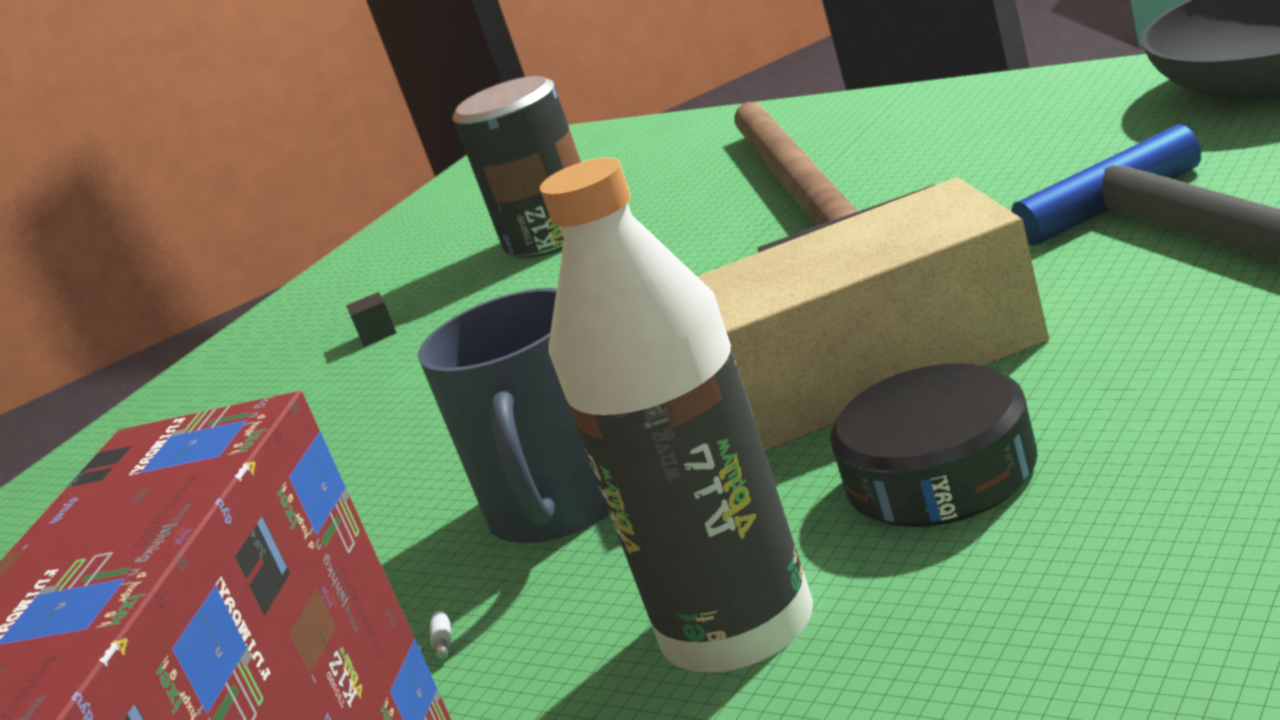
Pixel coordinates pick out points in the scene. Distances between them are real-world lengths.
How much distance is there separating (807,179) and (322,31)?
2.82 meters

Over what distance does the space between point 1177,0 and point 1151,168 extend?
102.08 inches

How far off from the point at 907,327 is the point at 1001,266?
5.3cm

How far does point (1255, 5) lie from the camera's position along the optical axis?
1.03m

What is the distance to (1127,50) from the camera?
132.48 inches

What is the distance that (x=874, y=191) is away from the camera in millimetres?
1024

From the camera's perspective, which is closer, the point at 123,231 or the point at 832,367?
the point at 832,367

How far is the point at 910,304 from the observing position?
2.469ft

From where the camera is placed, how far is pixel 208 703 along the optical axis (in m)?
0.39

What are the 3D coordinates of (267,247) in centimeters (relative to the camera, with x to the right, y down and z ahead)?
(-87.1, -26.3, 370.6)

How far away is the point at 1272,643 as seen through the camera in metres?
0.54

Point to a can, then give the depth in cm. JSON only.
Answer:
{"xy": [517, 159], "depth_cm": 107.7}

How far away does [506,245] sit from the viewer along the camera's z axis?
3.672ft

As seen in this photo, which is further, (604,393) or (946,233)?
(946,233)

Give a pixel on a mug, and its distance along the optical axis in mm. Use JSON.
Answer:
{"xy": [513, 417], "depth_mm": 703}

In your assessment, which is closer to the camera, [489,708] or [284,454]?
[284,454]

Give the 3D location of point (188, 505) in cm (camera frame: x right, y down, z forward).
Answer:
(-11.9, 3.8, 41.8)

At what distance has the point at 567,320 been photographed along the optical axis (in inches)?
22.60

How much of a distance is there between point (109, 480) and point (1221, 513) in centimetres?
40.9
